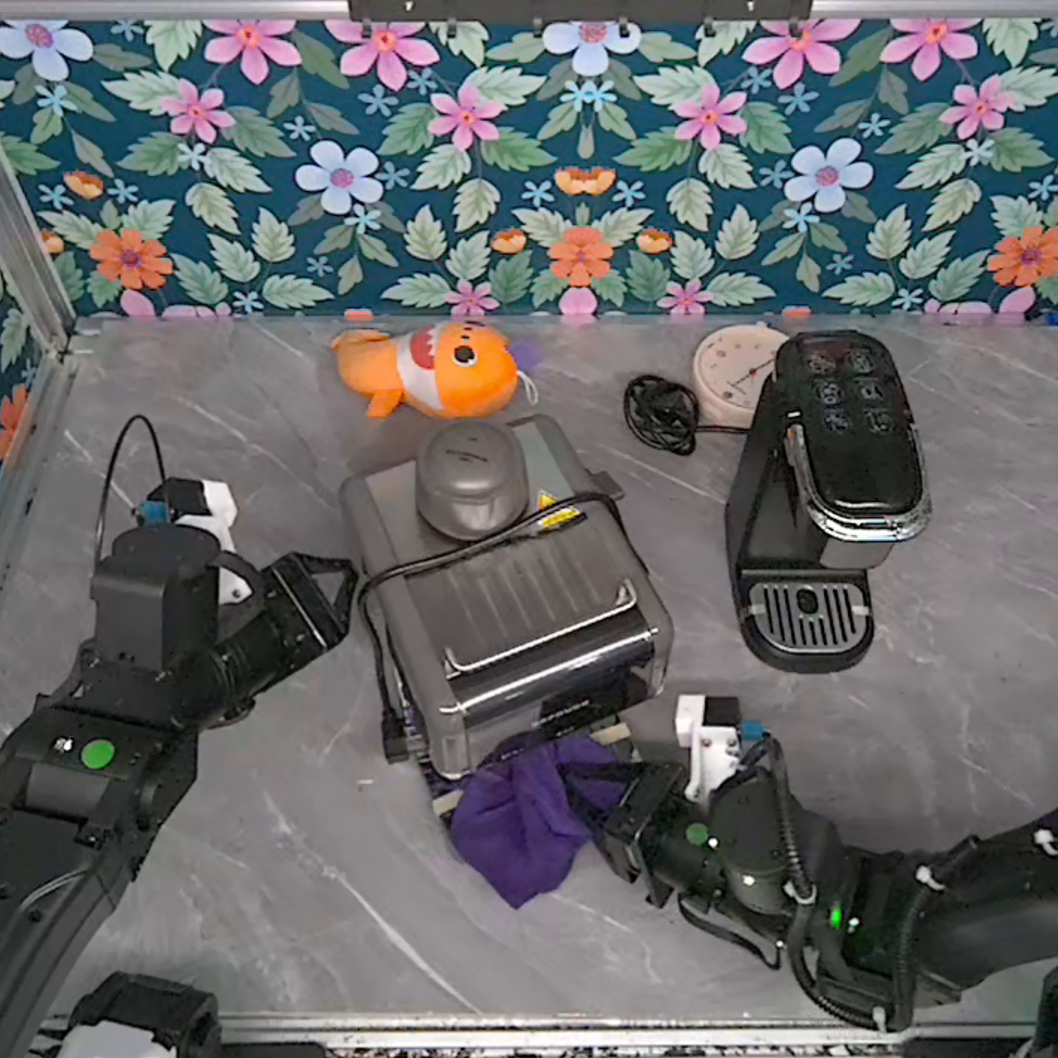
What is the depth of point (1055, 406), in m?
1.163
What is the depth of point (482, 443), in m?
0.714
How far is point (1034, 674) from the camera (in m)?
0.964
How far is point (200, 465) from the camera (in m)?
1.113
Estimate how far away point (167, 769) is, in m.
0.553
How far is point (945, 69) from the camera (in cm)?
102.8
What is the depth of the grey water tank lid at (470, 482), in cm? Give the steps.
True size ≈ 8.3 cm
Edge pixels: (470, 419), (470, 544)
Apparent size = 544 − 419 = 125 px
Focal length ≈ 1090 px
Distance = focal length × true size / apparent size = 1090 × 8.3 / 125 = 72.4 cm
